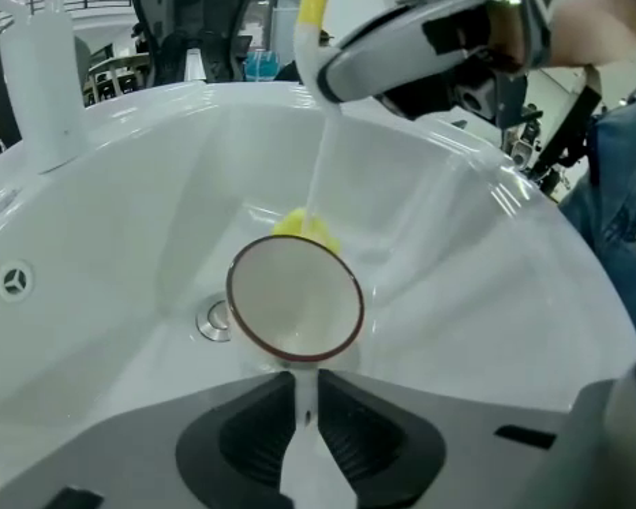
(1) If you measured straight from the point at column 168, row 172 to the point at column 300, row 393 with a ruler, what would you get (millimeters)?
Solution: They're about 225 millimeters apart.
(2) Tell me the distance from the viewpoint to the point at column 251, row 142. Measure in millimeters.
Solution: Looks like 246 millimeters.
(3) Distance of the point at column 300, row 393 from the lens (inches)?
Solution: Approximately 3.8 inches.
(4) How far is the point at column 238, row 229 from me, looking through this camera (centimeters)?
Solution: I'd say 26.4 centimeters.
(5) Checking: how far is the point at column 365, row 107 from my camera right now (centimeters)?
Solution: I'd say 22.5 centimeters.
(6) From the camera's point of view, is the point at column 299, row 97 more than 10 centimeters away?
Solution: Yes.
